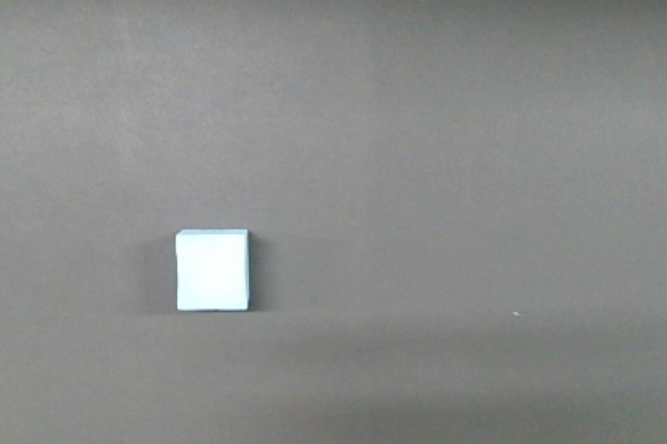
[request] Can I get the width of the light blue cube?
[reply] 59 millimetres
[request] The light blue cube is how far from the camera?
[reply] 528 millimetres
